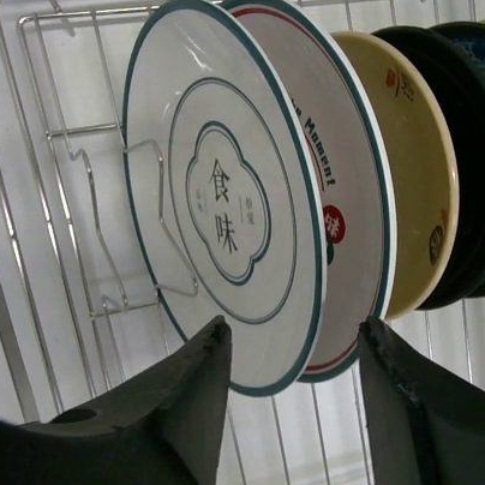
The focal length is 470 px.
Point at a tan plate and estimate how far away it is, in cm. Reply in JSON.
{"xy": [411, 121], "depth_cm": 21.6}
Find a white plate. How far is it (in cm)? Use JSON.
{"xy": [205, 97], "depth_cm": 20.4}
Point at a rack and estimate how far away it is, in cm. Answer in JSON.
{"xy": [54, 237], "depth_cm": 29.4}
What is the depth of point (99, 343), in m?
0.310
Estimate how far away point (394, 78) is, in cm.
21.8
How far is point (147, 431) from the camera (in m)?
0.068
